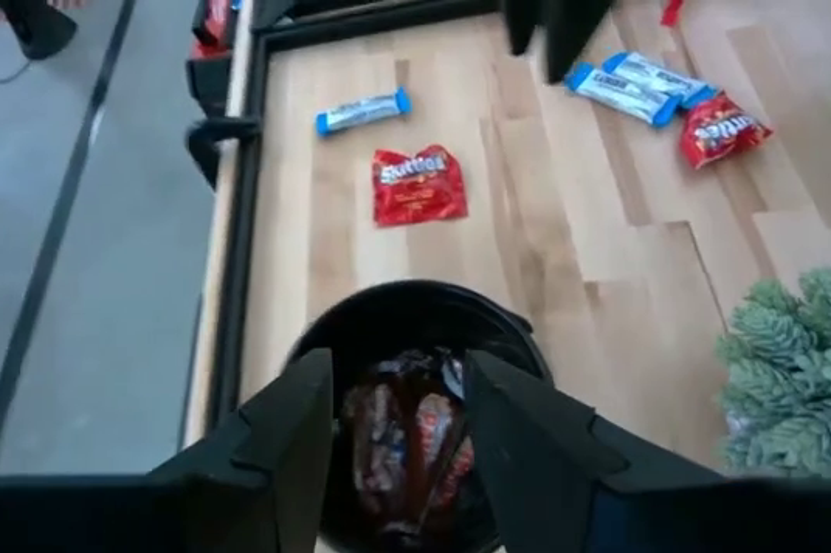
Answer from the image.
How much farther forward along the gripper's axis is the red candy @ x=724, y=132 than the fingertips? Use a full sentence. -> In the pointing direction, the distance still to close between the jaws and the red candy @ x=724, y=132 is 30.8cm.
How much farther forward along the gripper's axis is the black bucket @ x=406, y=315 than the fingertips? Use a full sentence. -> In the pointing direction, the distance still to close between the jaws and the black bucket @ x=406, y=315 is 18.4cm.
Figure out whether the black bucket @ x=406, y=315 lies left or right of the hand. Use a full sentence. -> The lateral correction needed for the black bucket @ x=406, y=315 is to the right.
How far left or right should I steer the arm to line up with the red candy @ x=724, y=132? Use a full sentence. -> Lining my fingers up with the red candy @ x=724, y=132 takes a sideways move of 27.7cm right.
